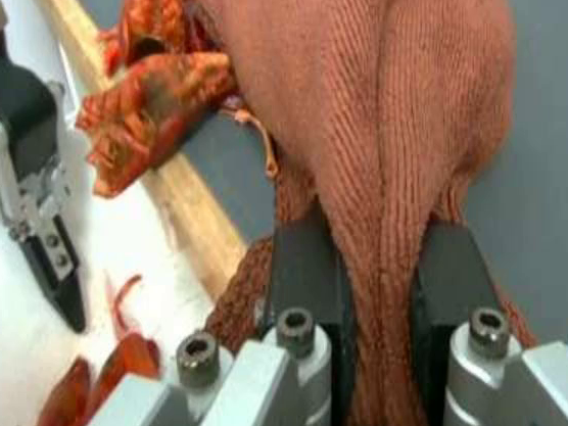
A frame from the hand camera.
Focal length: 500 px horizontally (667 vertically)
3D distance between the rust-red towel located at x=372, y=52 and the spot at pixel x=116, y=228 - 0.227 metres
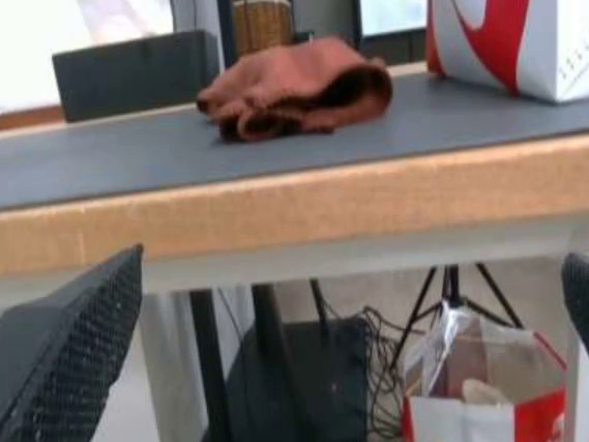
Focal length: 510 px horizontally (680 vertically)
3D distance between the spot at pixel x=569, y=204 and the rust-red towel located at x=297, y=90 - 0.158 metres
